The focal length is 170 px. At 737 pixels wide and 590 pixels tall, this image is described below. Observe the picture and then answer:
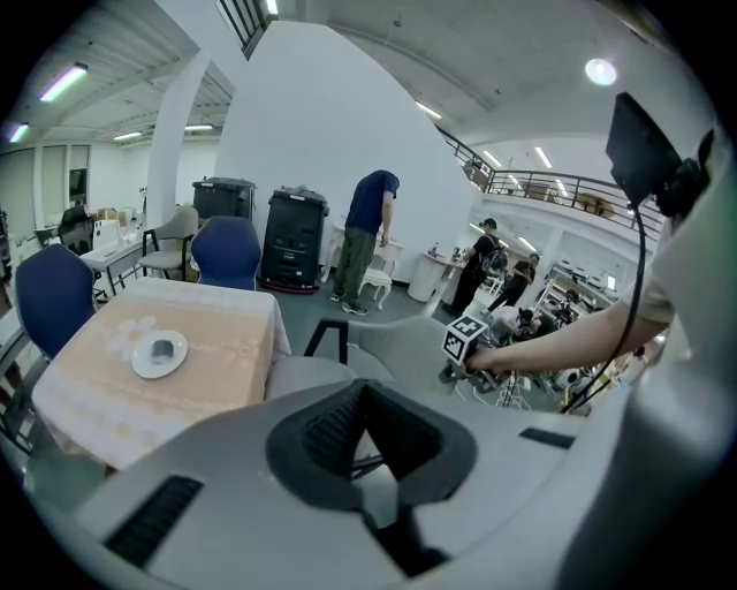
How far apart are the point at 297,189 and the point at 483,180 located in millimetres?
5281

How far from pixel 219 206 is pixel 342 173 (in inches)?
58.89

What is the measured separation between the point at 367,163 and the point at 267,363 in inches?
97.59

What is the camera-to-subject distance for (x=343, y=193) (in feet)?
6.856

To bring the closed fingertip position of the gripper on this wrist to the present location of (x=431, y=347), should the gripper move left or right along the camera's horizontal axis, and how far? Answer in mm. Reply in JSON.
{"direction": "right", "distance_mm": 202}

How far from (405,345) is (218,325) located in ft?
1.949

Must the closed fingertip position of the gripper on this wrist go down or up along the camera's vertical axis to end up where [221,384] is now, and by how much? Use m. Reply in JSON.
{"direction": "down", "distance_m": 0.136}

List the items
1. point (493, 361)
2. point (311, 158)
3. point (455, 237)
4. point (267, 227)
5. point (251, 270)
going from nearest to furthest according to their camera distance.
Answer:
point (493, 361) < point (251, 270) < point (267, 227) < point (311, 158) < point (455, 237)

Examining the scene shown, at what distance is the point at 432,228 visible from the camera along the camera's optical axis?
262.5 cm

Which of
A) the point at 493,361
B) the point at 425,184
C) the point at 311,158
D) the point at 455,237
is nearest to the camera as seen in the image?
the point at 493,361

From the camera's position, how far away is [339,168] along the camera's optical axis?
6.341ft

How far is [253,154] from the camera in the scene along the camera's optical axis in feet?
5.154

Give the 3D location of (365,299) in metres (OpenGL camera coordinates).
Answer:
(0.013, -0.056, -2.244)

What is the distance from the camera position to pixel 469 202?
2.541 m

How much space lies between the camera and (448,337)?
35.6 cm

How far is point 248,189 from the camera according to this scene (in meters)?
1.418

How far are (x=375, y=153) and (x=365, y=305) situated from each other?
201.9cm

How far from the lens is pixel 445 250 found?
9.377 feet

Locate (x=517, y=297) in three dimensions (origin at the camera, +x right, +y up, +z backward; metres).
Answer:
(3.072, -0.064, -2.829)

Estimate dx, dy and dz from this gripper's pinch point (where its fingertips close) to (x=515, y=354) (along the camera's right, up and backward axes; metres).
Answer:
(0.298, -0.068, -0.167)

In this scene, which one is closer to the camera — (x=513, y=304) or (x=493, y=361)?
(x=493, y=361)

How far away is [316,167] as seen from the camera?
73.06 inches

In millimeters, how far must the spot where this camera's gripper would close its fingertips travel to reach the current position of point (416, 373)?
500

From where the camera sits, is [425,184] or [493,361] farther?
[425,184]

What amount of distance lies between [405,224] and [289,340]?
223.4cm

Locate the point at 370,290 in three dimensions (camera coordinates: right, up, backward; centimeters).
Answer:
(8.1, 5.4, -248.5)

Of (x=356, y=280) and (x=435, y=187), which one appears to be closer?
(x=356, y=280)
